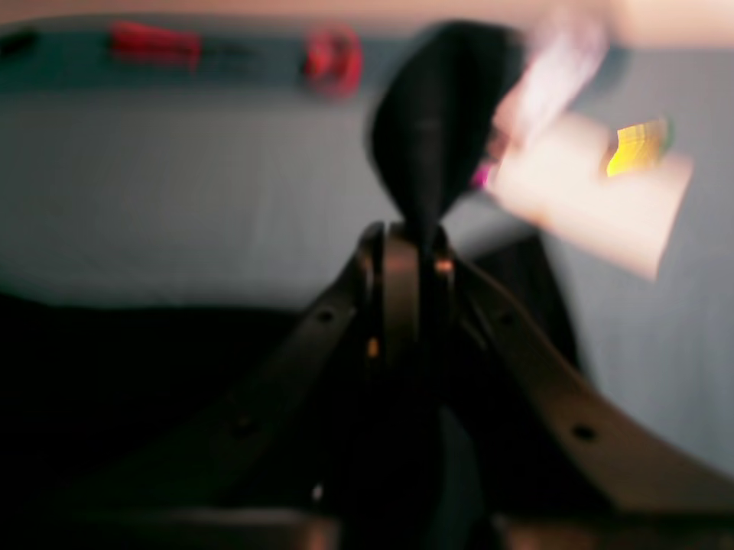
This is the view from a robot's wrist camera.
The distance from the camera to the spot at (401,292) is 9.7 centimetres.
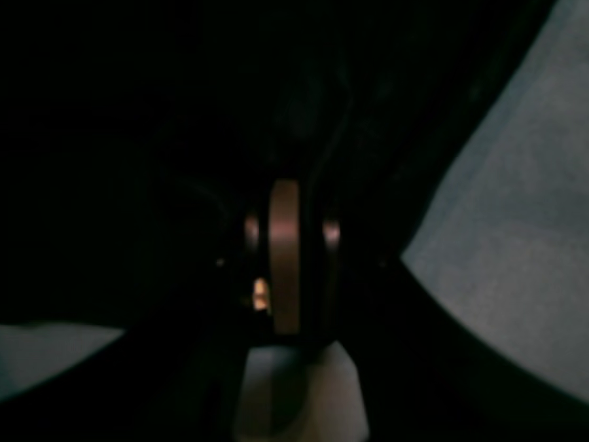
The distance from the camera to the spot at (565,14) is 9.4 centimetres.
